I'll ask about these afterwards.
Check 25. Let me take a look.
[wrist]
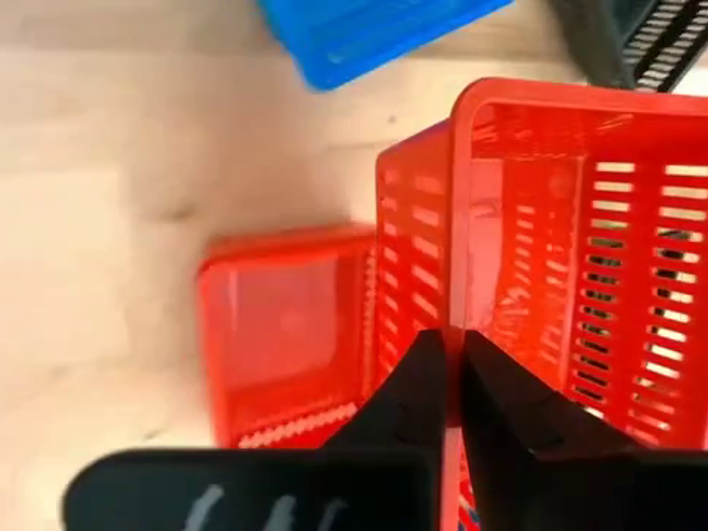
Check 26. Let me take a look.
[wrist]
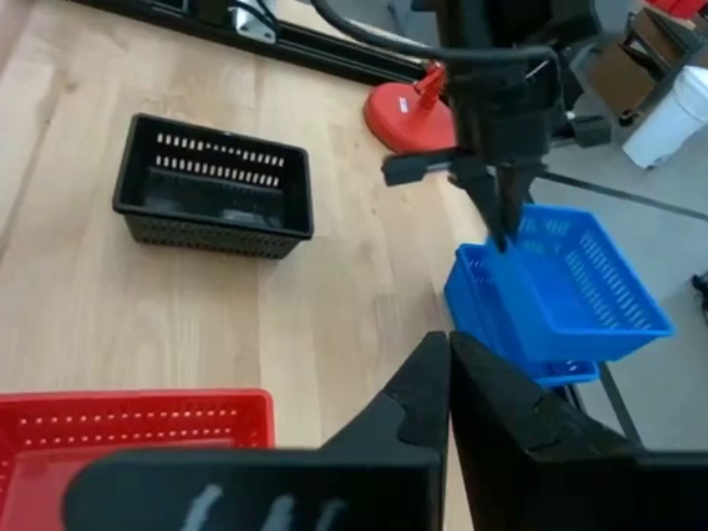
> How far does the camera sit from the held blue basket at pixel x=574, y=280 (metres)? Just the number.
0.494
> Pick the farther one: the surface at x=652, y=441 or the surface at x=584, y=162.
surface at x=584, y=162
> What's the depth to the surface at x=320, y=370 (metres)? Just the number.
0.410
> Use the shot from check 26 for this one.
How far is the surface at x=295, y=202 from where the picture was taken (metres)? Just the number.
0.459
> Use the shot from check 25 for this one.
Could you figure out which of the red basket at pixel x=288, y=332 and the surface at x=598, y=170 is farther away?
red basket at pixel x=288, y=332
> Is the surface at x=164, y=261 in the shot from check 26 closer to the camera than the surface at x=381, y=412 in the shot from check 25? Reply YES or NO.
NO
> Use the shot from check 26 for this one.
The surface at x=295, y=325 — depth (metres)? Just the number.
0.428
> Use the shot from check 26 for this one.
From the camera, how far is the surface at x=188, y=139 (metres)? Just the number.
0.446
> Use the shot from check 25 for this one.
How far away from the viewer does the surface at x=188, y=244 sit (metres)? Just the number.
0.248
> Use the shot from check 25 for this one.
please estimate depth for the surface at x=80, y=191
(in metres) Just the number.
0.218
